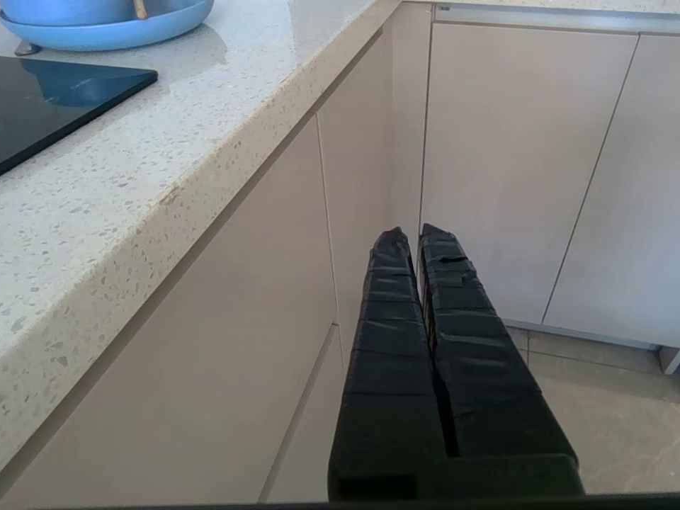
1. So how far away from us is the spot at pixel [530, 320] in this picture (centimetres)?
105.9 centimetres
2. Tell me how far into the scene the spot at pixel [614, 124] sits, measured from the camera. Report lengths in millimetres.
734 millimetres
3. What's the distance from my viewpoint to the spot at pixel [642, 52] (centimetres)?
65.8 centimetres
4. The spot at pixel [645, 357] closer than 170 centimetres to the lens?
Yes
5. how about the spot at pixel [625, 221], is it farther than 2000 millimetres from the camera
No
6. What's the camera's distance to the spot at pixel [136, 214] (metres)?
0.225 metres
